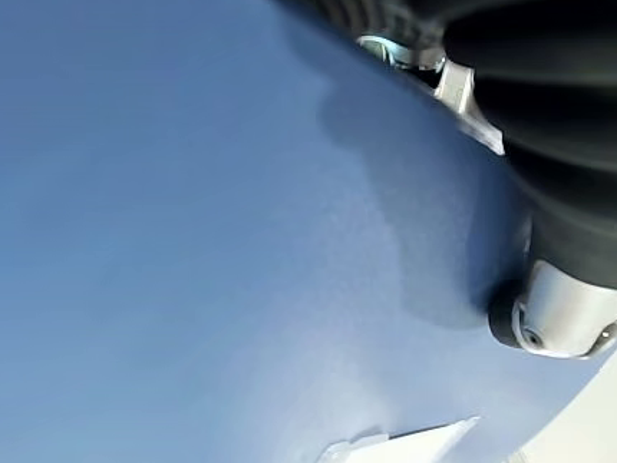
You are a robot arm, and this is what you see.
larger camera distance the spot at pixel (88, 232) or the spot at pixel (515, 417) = the spot at pixel (515, 417)
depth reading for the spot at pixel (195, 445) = 4.1 inches
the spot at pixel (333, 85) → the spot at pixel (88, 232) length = 1.6 inches
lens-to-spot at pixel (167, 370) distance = 3.4 inches
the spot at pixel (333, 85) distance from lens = 2.7 inches
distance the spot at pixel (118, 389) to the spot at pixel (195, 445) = 1.1 inches
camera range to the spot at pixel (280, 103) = 2.6 inches
